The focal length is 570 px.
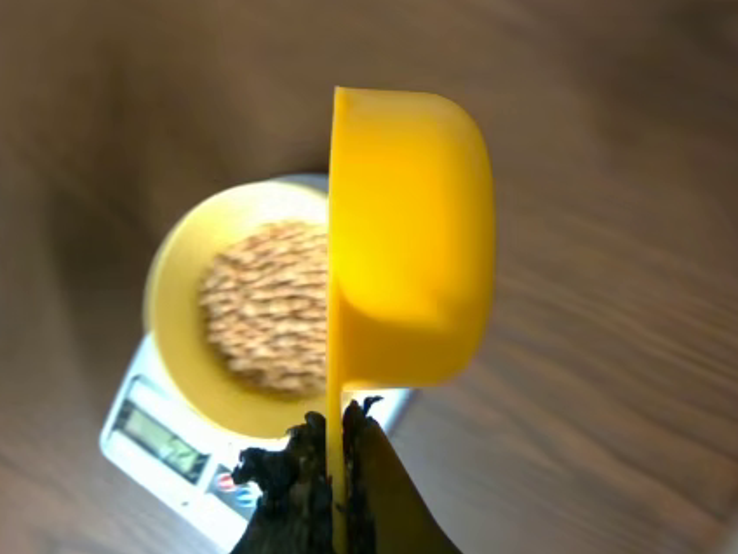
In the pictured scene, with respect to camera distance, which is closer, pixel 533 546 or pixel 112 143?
pixel 533 546

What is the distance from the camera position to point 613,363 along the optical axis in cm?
30.6

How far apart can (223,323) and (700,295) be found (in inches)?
9.62

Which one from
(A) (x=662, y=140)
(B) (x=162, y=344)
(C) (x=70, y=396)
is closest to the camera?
(B) (x=162, y=344)

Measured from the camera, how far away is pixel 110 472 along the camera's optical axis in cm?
36.4

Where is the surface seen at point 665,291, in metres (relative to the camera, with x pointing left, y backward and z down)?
(-0.151, -0.302, 0.007)

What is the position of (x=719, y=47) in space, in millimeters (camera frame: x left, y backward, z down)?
(-179, -301, -118)

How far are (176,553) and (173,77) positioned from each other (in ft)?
1.016

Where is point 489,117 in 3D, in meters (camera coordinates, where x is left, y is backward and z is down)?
(-0.067, -0.323, -0.090)

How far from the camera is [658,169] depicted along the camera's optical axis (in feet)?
1.001

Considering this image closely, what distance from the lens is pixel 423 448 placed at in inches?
12.73

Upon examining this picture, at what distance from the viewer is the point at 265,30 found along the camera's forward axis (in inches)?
13.88

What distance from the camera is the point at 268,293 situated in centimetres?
29.3

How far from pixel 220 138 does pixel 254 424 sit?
0.187 metres

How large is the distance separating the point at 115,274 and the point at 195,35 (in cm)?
16.8

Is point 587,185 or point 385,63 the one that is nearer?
point 587,185

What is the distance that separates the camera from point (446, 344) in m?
0.102

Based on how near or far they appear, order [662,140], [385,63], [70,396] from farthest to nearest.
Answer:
[70,396]
[385,63]
[662,140]

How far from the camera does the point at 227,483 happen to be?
0.327m

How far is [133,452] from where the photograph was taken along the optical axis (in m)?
0.343

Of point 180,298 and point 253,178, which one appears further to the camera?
point 253,178

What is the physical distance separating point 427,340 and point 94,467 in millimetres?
350
